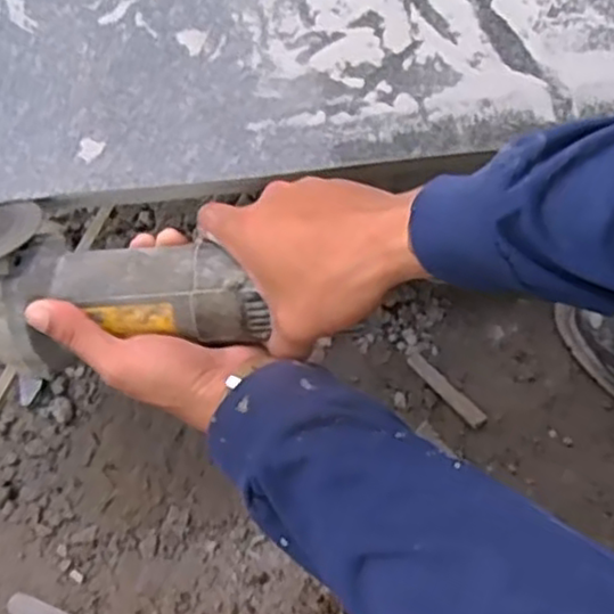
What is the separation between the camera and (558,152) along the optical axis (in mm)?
338

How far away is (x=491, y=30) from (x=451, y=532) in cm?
32.1

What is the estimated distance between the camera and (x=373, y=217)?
0.368 m

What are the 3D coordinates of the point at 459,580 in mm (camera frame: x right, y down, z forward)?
(61, 110, 307)

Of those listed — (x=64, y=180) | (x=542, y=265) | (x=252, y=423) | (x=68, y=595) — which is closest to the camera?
(x=542, y=265)

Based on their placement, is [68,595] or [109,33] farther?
[68,595]

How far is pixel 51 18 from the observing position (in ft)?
1.636

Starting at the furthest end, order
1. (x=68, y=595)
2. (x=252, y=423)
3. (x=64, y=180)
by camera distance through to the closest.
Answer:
(x=68, y=595) → (x=64, y=180) → (x=252, y=423)

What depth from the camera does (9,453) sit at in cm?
63.1

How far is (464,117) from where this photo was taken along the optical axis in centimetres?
47.4

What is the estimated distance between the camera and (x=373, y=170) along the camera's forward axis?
0.474 metres

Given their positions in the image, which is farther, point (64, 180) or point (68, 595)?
point (68, 595)

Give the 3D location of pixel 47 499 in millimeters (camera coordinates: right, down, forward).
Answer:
(-209, 155, 621)

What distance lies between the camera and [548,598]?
29.0 centimetres

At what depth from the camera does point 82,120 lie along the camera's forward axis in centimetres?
47.7

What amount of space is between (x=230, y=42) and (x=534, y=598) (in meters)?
0.366

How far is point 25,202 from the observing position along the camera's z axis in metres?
0.456

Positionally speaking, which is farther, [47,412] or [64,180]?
[47,412]

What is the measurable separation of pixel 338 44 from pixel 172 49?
103 mm

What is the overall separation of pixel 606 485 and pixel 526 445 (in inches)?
2.77

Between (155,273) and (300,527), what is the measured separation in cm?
15.5

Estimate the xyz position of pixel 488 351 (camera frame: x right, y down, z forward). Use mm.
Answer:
(151, 37, 648)

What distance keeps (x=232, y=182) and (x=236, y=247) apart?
7.0 centimetres
